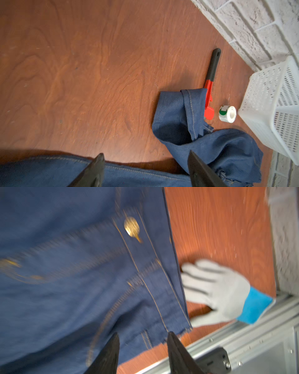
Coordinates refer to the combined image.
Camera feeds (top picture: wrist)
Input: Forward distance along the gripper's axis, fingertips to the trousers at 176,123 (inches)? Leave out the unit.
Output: 6.6
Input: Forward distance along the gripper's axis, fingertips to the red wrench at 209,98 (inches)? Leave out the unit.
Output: 8.7
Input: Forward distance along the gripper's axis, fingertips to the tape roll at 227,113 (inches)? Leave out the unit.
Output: 8.9
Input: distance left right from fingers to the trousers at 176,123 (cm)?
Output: 8.5 right
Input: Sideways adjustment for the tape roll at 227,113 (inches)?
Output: 10.8 right
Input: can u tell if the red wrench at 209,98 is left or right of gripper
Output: right
